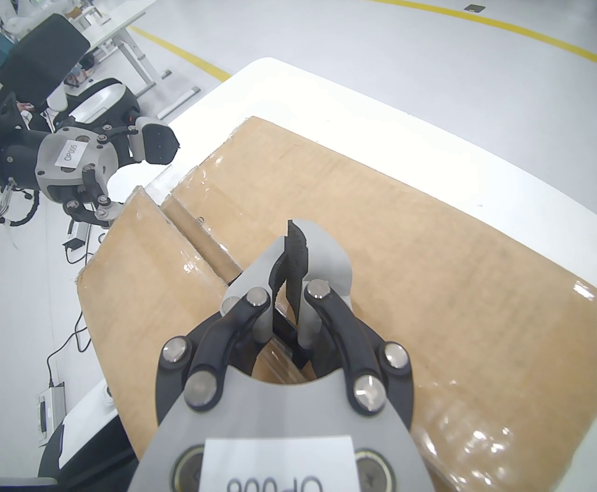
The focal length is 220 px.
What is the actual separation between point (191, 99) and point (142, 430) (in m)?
2.202

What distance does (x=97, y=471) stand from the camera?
49.9cm

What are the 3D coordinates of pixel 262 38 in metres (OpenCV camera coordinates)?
(-0.214, -1.800, 1.900)

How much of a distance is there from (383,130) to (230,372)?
42.6 cm

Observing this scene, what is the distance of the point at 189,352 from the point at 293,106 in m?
0.515

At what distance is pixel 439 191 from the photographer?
303mm

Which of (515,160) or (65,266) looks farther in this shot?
(65,266)

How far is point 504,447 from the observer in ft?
0.286

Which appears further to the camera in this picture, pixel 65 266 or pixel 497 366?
pixel 65 266

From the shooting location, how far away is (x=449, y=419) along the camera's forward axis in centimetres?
9.7

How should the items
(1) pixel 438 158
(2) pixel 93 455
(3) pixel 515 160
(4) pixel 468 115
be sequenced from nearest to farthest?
(1) pixel 438 158, (2) pixel 93 455, (3) pixel 515 160, (4) pixel 468 115

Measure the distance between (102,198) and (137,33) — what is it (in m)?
4.809

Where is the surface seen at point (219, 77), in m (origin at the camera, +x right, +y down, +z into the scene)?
(-0.564, -1.353, 1.809)

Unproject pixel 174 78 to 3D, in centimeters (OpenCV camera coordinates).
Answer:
(-106.4, -152.9, 204.7)

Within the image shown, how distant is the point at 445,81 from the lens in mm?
1141

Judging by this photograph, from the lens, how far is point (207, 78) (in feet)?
6.104

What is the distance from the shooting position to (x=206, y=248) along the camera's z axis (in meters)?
0.164

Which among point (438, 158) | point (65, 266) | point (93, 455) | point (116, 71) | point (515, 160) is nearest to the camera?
point (438, 158)

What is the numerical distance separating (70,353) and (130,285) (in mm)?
1498

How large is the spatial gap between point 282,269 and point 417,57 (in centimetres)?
182.3

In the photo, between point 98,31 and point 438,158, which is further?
point 98,31

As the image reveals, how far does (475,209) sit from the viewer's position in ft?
0.912

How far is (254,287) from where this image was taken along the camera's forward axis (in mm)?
87
